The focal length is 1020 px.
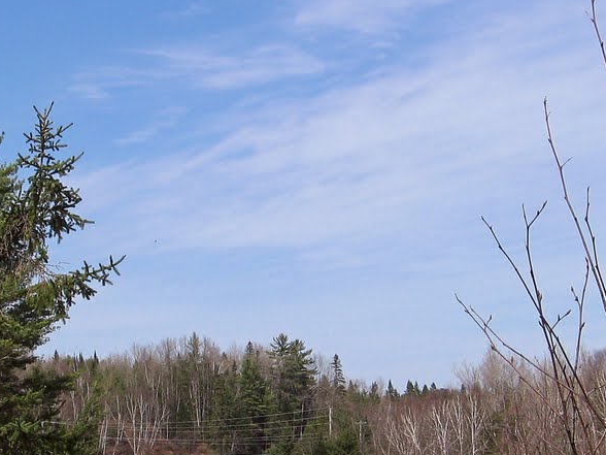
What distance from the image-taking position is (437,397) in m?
62.8

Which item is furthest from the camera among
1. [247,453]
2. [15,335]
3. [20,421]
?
[247,453]

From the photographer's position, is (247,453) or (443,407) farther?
(247,453)

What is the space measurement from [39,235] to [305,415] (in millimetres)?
70213

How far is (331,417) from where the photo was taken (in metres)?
64.7

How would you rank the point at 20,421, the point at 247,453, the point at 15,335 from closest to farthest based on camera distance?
the point at 20,421, the point at 15,335, the point at 247,453

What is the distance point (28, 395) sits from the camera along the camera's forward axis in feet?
52.4

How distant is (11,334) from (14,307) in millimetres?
1085

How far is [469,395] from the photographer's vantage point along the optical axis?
17602 millimetres

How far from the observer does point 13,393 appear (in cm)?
1689

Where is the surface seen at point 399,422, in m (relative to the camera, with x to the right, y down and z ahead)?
(4.82, 9.77, 51.15)

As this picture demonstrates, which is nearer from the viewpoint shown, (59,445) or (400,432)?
(59,445)

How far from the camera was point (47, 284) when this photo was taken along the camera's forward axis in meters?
8.21

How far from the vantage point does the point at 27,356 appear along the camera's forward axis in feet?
57.9

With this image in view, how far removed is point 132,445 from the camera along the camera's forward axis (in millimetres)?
74471

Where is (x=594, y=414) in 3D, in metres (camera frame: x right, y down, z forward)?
(0.59, 0.38, 2.08)

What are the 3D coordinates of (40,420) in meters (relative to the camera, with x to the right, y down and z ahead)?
(-3.82, 2.81, 14.62)

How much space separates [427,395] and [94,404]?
5514 cm

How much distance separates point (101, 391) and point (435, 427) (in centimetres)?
2671

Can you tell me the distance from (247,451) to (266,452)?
25.5 feet

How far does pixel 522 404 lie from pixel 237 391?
70724mm

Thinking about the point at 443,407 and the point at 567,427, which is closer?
the point at 567,427

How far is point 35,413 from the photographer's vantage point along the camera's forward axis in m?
17.5
